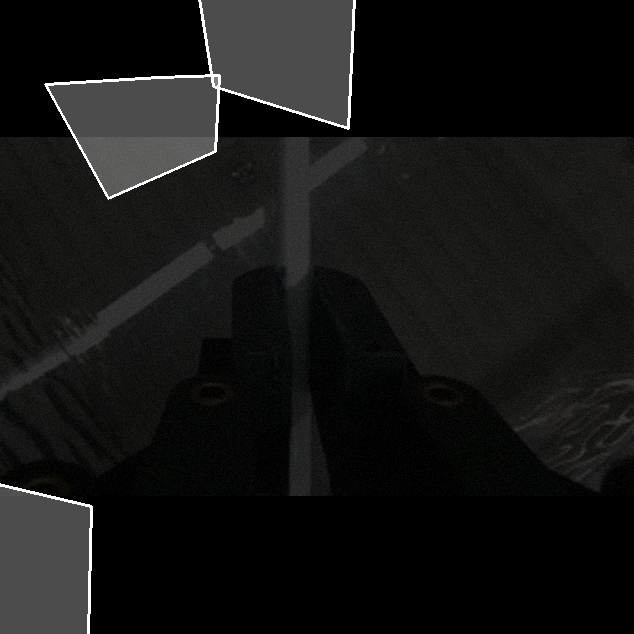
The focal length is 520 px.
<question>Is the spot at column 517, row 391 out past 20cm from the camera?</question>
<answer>No.</answer>
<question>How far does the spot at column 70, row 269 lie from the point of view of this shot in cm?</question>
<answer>15.1cm.</answer>
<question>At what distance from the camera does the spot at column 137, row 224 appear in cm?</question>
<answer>15.6cm.</answer>
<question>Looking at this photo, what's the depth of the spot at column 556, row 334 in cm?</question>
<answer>16.7cm.</answer>
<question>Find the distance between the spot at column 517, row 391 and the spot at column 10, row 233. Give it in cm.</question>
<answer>16.2cm.</answer>
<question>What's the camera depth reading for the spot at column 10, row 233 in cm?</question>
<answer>15.1cm.</answer>
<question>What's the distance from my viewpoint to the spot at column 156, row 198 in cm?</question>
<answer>15.8cm.</answer>
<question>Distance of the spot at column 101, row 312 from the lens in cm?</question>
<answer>15.1cm.</answer>
